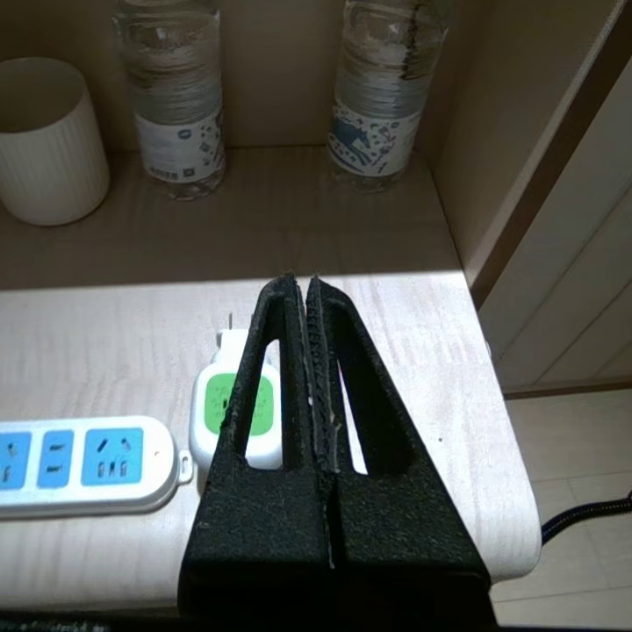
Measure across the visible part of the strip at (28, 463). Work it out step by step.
Actual span ≈ 5.7 cm
Opposite edges: (26, 421), (31, 517)
Apparent span = √((31 - 26)² + (517 - 421)²) = 96 px
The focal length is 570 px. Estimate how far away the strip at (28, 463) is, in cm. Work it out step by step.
Distance from the camera = focal length × actual span / apparent span = 570 × 5.7 / 96 = 33.8 cm
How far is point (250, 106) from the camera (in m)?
0.479
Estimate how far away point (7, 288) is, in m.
0.435
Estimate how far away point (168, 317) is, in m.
0.421
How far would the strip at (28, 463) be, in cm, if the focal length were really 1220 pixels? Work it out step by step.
Distance from the camera = focal length × actual span / apparent span = 1220 × 5.7 / 96 = 72.4 cm
